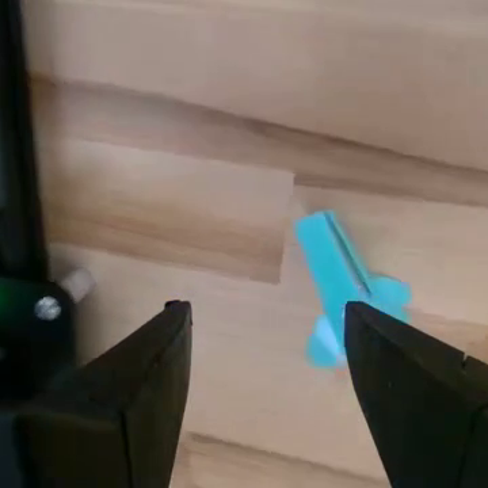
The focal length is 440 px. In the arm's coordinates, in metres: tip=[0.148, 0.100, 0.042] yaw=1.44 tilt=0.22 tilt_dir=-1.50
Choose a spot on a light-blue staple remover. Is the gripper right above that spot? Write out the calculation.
Light-blue staple remover: pixel (346, 283)
Going straight down, the gripper lands at: (293, 237)
Gap right in the image ≈ 0.018 m
Gap up in the image ≈ -0.003 m
Image right, in the arm's axes = (cos(yaw), sin(yaw)) = (cos(1.44), sin(1.44)) = (0.130, 0.991)
Image up, in the arm's axes = (-sin(yaw), cos(yaw)) = (-0.991, 0.130)
Move = gap right * image right + gap up * image up = 0.018 * (0.130, 0.991) + (-0.003) * (-0.991, 0.130) = (0.005, 0.017) m
New position = tip + move = (0.148, 0.100) + (0.005, 0.017) = (0.153, 0.117) m
Length of the move = sqrt(0.005^2 + 0.017^2) = 0.018 m
Lined up (within 0.02 m)? 0.018 < 0.02, so yes
